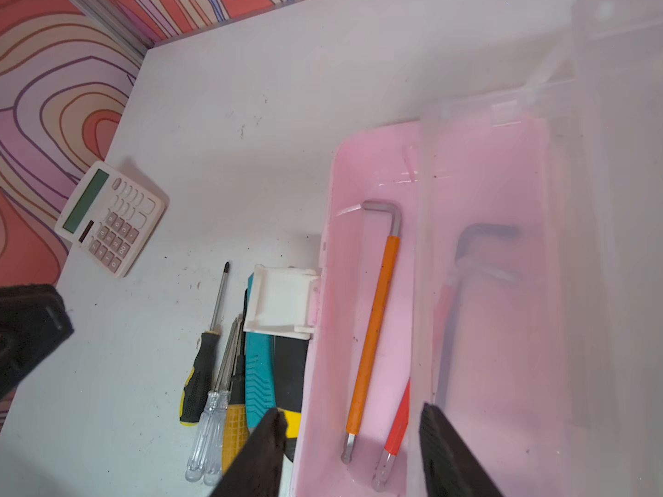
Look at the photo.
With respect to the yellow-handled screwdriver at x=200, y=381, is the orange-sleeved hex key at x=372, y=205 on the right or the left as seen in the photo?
Right.
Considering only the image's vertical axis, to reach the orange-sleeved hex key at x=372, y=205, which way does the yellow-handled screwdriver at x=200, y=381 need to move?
Up.
